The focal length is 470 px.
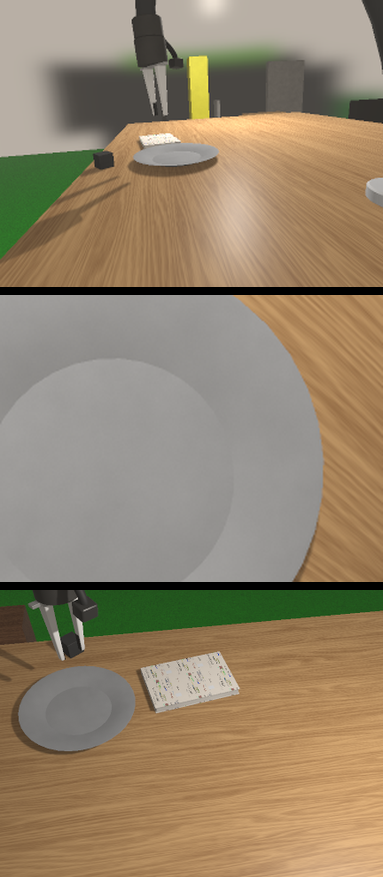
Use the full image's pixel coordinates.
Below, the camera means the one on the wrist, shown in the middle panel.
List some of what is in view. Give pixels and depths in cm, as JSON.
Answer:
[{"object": "plate", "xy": [102, 471], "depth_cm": 22.9}]

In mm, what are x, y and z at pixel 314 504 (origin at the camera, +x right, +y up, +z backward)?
(68, -35, -252)

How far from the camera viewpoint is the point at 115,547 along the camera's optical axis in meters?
0.23

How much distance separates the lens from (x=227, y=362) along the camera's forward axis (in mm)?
236

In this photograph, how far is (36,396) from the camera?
21.6 centimetres

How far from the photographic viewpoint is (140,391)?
9.08 inches

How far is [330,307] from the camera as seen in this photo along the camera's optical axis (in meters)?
0.26

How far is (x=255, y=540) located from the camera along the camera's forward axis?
25.0 cm

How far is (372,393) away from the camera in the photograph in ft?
0.91

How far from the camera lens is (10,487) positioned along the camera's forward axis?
21.6 centimetres
